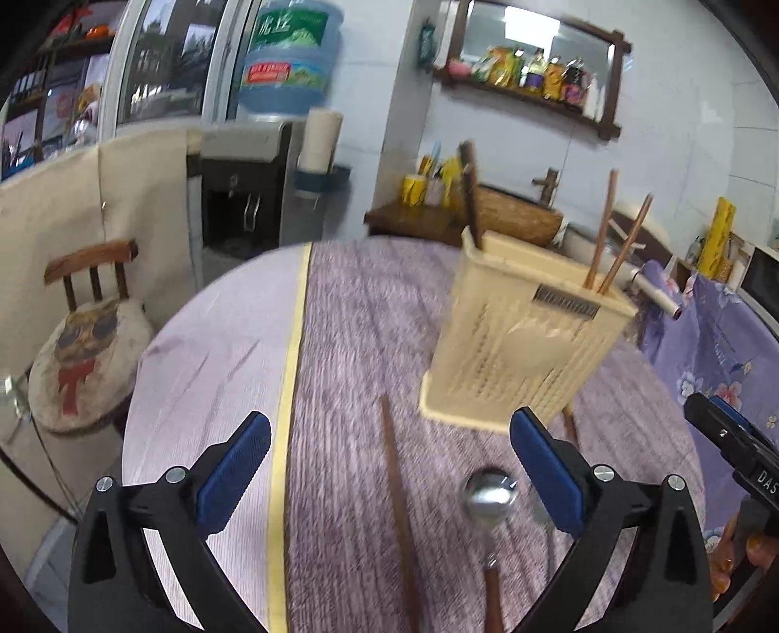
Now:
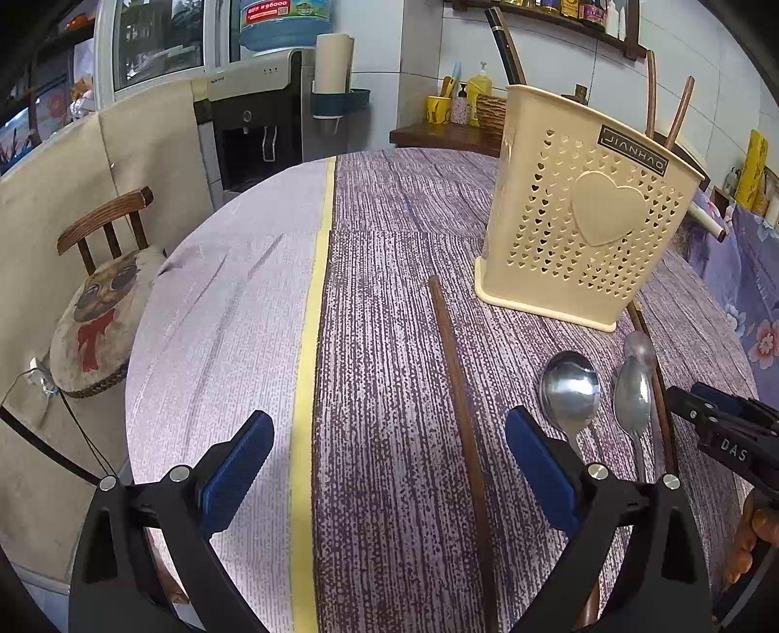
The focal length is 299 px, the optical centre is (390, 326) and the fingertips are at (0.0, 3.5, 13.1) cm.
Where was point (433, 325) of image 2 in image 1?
[380, 439]
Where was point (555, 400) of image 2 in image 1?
[474, 505]
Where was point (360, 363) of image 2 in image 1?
[321, 468]
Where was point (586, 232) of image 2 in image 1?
[516, 367]
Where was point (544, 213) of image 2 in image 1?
[480, 352]
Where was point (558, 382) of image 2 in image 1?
[479, 493]
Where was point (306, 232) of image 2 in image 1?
[279, 339]
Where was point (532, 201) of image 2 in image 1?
[471, 344]
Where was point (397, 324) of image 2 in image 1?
[351, 436]
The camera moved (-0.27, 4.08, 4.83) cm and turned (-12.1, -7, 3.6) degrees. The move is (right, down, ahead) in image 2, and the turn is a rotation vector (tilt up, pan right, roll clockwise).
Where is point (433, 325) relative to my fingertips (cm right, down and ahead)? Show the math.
Same point in image 1: (380, 439)
Lens distortion: too large to triangulate
Depth ~ 19.7 cm
Right of the camera = (x - centre x) * depth / focal length = (433 - 390) * 19.7 / 299 = 2.8 cm
Down from the camera = (y - centre y) * depth / focal length = (325 - 326) * 19.7 / 299 = -0.1 cm
From the fingertips = (right, down, depth) - fingertips = (2.8, -0.1, 19.7) - (0.0, 3.5, 13.1) = (2.8, -3.6, 6.6) cm
Would the fingertips close on that exact spot? no
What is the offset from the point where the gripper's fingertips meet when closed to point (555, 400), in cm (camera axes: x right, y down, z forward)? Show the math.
Same point in image 1: (474, 505)
Lens distortion: too large to triangulate
Depth ~ 14.6 cm
Right of the camera ~ 9.3 cm
Down from the camera ~ 4.1 cm
From the fingertips = (right, down, depth) - fingertips = (9.3, 4.1, 14.6) - (0.0, 3.5, 13.1) = (9.3, 0.6, 1.5) cm
Would the fingertips close on that exact spot? no
